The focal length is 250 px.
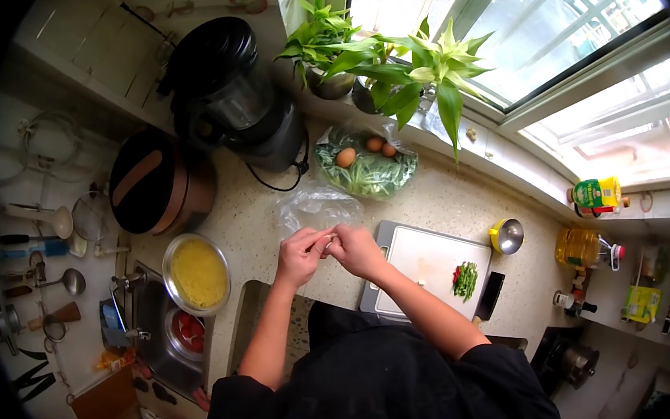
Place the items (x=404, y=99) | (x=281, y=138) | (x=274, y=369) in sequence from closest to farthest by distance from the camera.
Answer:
(x=404, y=99) → (x=274, y=369) → (x=281, y=138)

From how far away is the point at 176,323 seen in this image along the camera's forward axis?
85.3 centimetres

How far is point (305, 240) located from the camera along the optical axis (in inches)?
17.80

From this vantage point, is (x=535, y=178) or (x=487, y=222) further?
(x=487, y=222)

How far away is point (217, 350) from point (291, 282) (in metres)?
0.568

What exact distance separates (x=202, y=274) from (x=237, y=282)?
11.8 cm

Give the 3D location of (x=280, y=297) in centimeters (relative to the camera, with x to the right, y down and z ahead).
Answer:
(-10.0, 16.1, 42.3)

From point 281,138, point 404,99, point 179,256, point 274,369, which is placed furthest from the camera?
point 179,256

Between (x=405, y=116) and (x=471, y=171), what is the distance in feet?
1.322

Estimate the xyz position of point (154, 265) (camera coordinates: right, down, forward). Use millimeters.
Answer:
(-682, 208, 723)

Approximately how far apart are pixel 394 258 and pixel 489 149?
0.437 metres

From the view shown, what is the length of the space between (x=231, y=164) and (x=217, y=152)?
0.068 metres

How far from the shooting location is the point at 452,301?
705 millimetres

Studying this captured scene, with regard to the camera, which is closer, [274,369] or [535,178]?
[274,369]

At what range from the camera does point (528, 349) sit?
0.705 m

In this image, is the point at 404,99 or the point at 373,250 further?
the point at 373,250

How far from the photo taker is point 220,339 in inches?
27.63

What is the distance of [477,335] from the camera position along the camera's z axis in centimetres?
34.3

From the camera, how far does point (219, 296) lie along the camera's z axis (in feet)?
2.177

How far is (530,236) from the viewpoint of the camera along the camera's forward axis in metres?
0.724

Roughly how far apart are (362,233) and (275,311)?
21.7cm

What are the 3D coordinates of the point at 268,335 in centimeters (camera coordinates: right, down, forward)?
(-12.5, 23.2, 40.1)

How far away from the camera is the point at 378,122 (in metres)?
0.634
